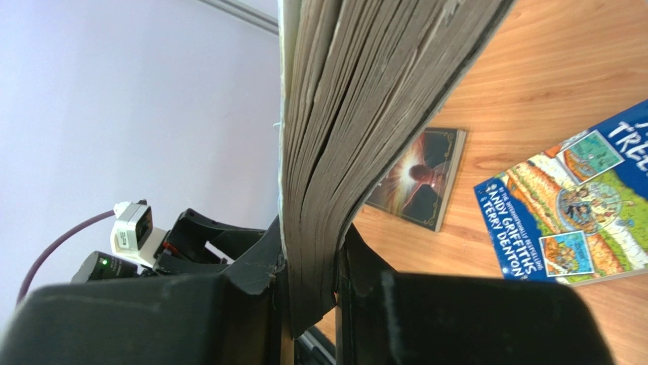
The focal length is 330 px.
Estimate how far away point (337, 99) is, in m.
0.071
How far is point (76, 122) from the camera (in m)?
0.723
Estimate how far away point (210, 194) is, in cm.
87.2
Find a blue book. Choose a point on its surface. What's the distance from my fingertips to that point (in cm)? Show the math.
Where the fingertips would meet: at (318, 219), depth ≈ 14.9 cm
Blue book: at (563, 204), depth ≈ 31.4 cm
Forward = object depth - fingertip depth = 31.4 - 14.9 = 16.5 cm
Right of the fingertips ≈ 23.8 cm
Down from the fingertips ≈ 0.5 cm
Distance = √(forward² + right² + down²) = √(16.5² + 23.8² + 0.5²) = 29.0 cm
